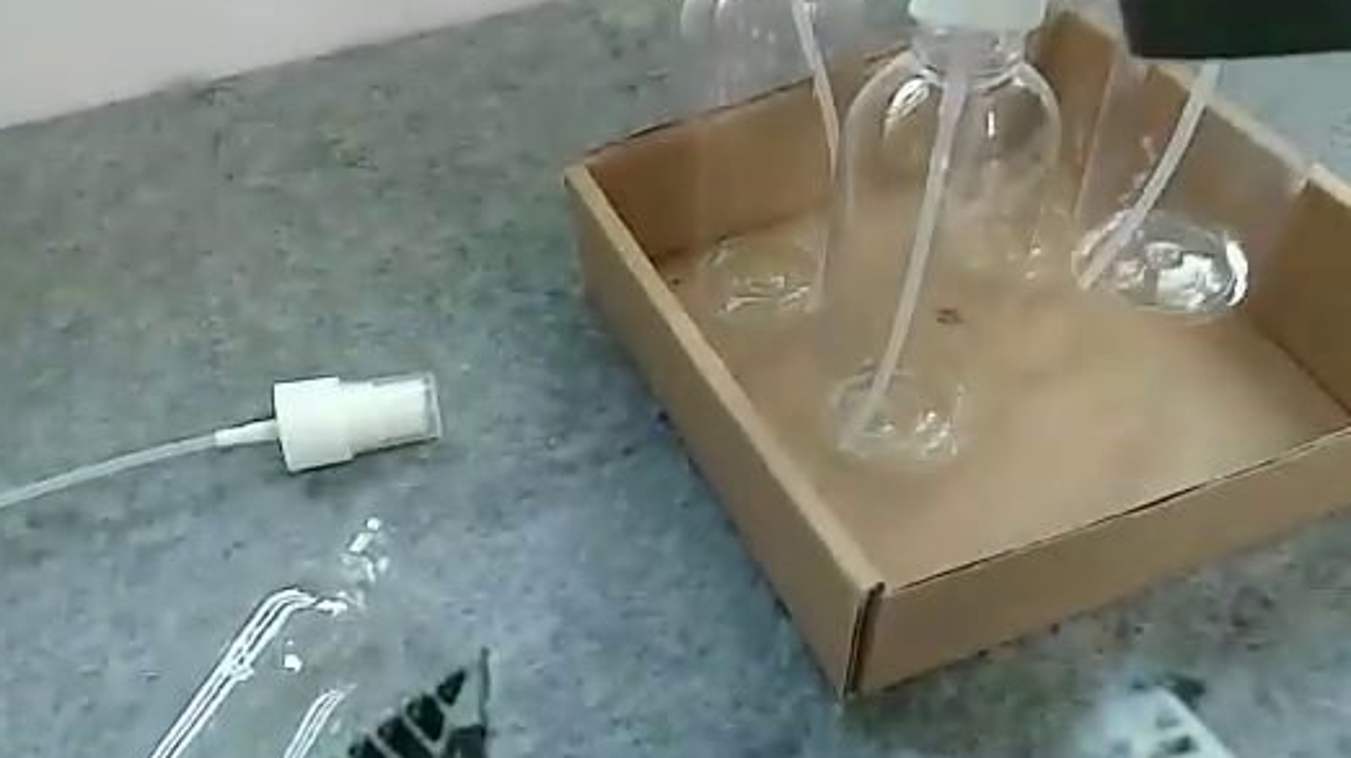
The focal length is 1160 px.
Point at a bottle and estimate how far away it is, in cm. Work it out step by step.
Location: (951, 130)
Edge pixels: (838, 161), (1043, 195)
Size in pixels = √((1043 - 838)² + (195 - 161)²) = 208 px
Physical size ≈ 4.1 cm
Distance = focal length × physical size / size in pixels = 1160 × 4.1 / 208 = 22.9 cm
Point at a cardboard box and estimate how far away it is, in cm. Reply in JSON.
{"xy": [1153, 443], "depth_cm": 27.6}
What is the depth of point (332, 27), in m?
0.427
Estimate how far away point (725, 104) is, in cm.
27.2
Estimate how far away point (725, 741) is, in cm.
24.4
